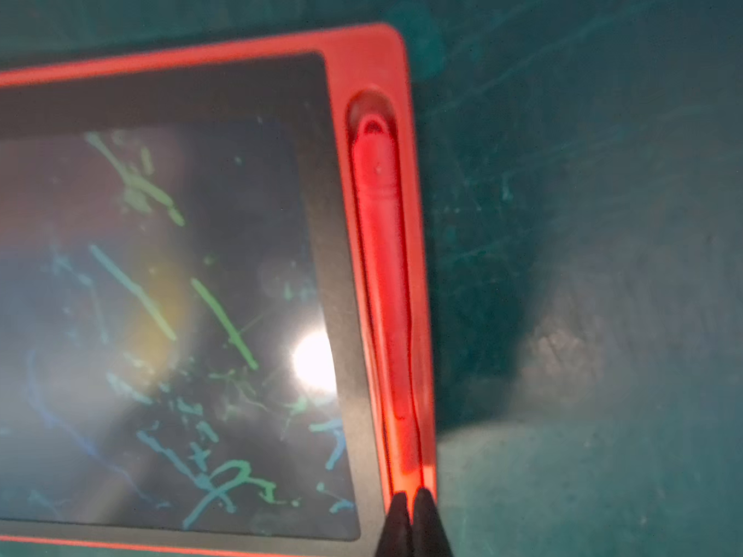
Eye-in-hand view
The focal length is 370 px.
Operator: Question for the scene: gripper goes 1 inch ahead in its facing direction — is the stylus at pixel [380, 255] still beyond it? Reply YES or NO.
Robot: NO
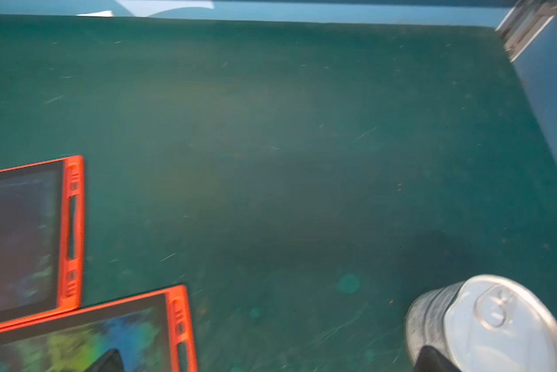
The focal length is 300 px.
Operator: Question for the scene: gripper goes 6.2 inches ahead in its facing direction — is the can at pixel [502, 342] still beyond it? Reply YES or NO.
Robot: NO
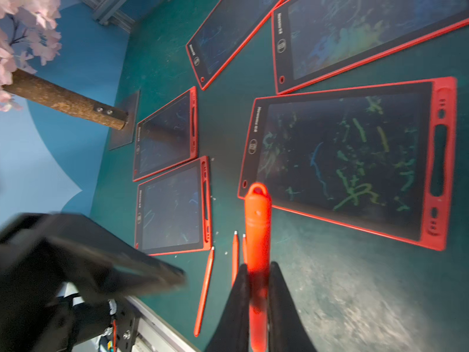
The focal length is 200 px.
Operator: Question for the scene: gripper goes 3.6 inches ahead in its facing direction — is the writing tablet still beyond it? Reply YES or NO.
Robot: YES
